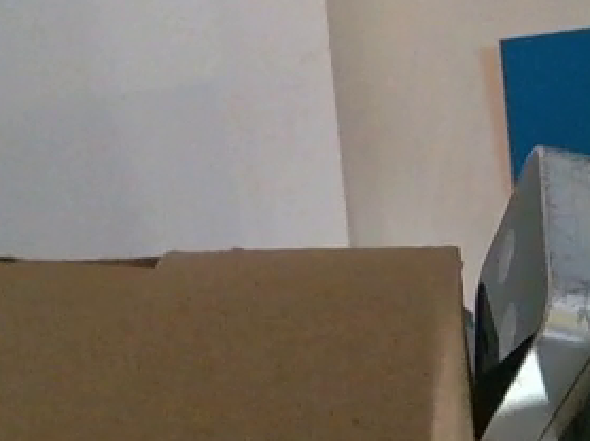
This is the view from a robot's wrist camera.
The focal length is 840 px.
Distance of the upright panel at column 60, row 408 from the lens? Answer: It's 5.5 inches away.
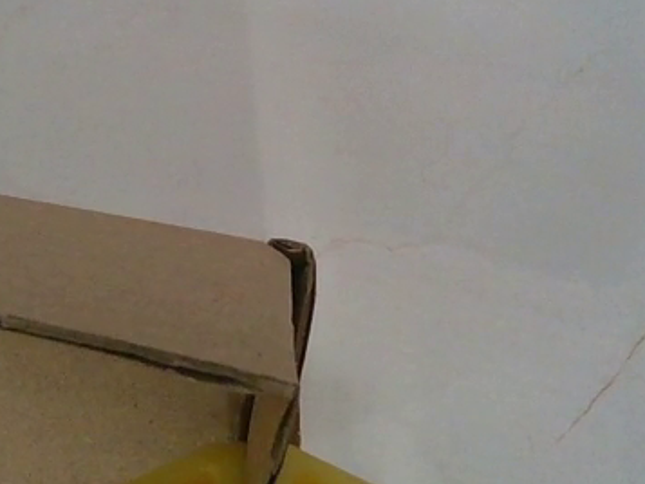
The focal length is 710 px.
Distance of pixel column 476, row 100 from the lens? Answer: It's 11.1 inches away.
